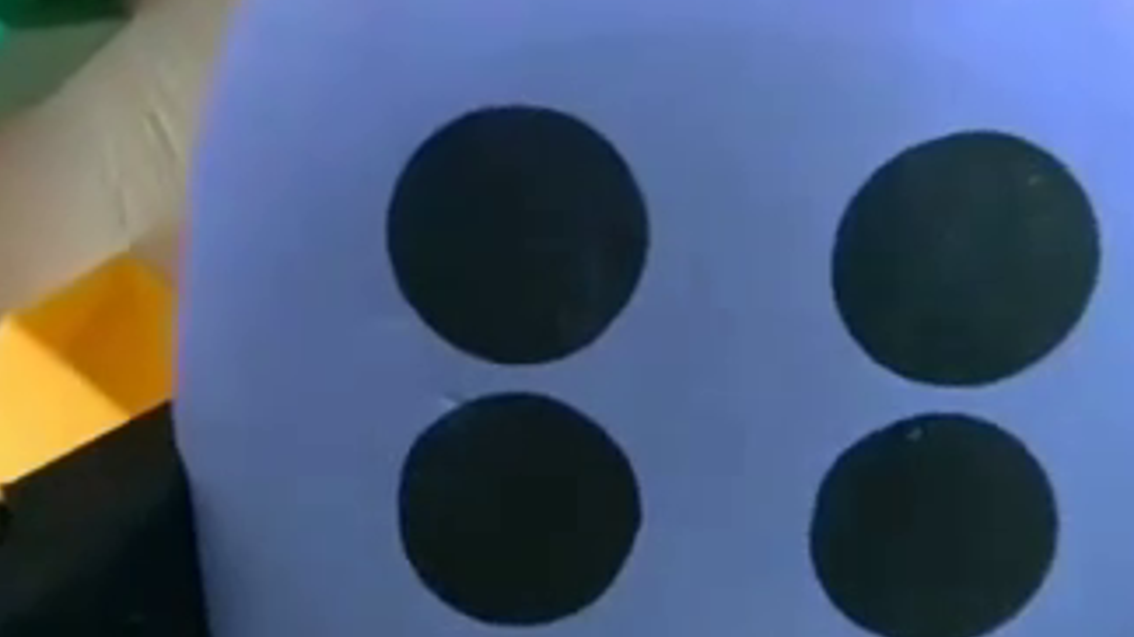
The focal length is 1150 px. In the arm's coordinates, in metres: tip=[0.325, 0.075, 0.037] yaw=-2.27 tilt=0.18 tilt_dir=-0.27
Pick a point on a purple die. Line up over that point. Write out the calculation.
Purple die: at (722, 320)
Where the gripper would land: (691, 410)
Gap right in the picture ≈ 0.002 m
Gap up in the picture ≈ 0.018 m
Picture right, in the arm's axes = (cos(yaw), sin(yaw)) = (cos(-2.27), sin(-2.27)) = (-0.644, -0.765)
Picture up, in the arm's axes = (-sin(yaw), cos(yaw)) = (0.765, -0.644)
Move = gap right · picture right + gap up · picture up = 0.002 · (-0.644, -0.765) + 0.018 · (0.765, -0.644) = (0.012, -0.013) m
Goal = tip + move = (0.325, 0.075) + (0.012, -0.013) = (0.337, 0.062) m
Distance to move = √(0.012² + (-0.013)²) = 0.018 m
Lined up before moving (within 0.02 m)? 0.018 < 0.02, so yes
